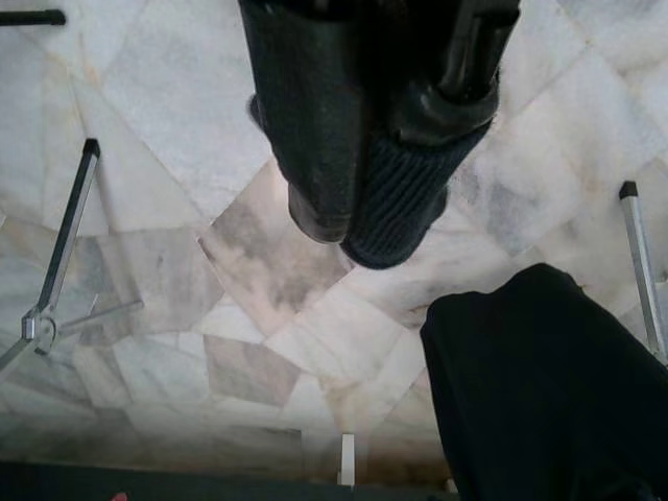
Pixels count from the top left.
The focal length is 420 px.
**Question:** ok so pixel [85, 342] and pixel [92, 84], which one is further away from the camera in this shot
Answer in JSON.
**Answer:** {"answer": "pixel [85, 342]"}

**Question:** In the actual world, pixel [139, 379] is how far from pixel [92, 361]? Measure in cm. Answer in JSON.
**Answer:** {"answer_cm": 13.7}

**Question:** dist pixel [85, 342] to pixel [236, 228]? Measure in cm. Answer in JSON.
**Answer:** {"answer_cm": 59.8}

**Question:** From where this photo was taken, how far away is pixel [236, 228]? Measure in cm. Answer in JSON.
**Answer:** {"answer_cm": 91.7}

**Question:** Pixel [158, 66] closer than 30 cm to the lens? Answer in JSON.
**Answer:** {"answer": false}

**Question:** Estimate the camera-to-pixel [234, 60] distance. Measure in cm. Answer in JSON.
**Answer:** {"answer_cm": 72.7}

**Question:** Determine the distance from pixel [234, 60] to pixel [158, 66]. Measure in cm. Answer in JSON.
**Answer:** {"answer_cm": 13.8}

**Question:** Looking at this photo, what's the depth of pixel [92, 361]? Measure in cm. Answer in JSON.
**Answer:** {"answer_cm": 117.4}

